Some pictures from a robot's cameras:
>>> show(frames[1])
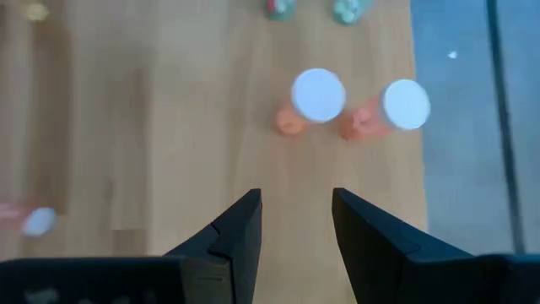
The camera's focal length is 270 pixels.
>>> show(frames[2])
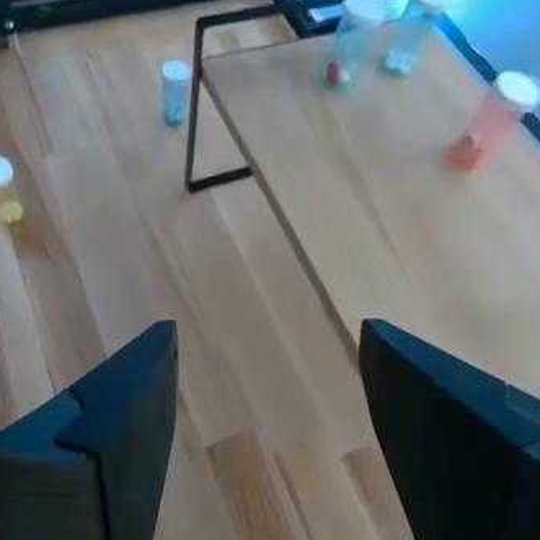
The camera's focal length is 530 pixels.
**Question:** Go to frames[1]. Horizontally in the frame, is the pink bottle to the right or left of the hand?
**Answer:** right

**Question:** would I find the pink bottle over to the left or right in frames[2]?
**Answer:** right

